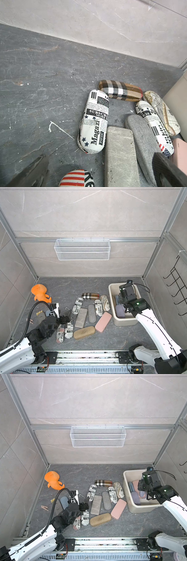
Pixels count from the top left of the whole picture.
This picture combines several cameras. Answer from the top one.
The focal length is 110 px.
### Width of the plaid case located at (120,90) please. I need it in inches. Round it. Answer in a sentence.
A gripper closing on the plaid case located at (120,90) needs an opening of about 2 inches.

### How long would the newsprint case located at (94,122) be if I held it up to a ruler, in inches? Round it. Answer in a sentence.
In the real world, the longest dimension of the newsprint case located at (94,122) is about 6 inches.

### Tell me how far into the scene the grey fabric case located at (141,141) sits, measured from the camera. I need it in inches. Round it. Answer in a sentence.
The grey fabric case located at (141,141) appears at a camera distance of 11 inches.

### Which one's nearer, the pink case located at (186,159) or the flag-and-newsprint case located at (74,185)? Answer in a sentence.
Out of the pink case located at (186,159) and the flag-and-newsprint case located at (74,185), closest to the camera is the flag-and-newsprint case.

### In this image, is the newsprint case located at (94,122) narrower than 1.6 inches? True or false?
False

